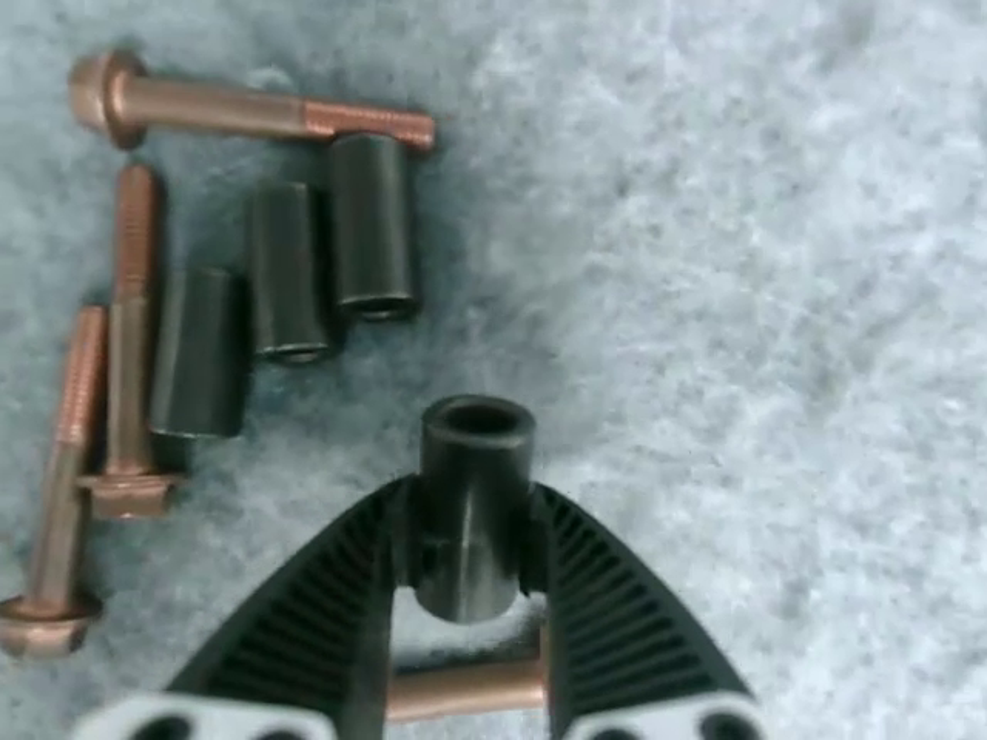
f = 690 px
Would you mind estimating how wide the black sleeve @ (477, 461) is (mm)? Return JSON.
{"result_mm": 20}

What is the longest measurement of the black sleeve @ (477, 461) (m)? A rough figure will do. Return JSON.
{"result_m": 0.04}

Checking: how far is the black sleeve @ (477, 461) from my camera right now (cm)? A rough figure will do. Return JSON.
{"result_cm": 11}

